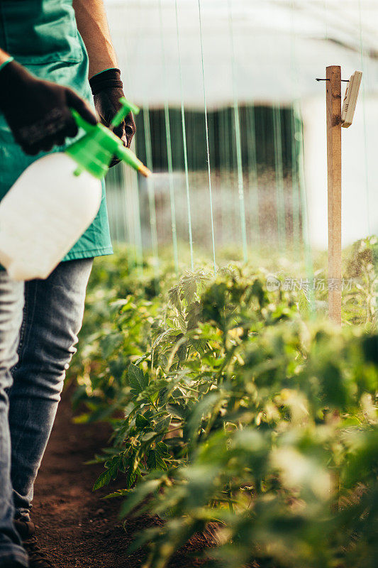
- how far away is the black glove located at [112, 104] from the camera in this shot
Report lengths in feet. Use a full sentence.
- The camera sees the black glove located at [112, 104] at a depth of 5.9 ft.
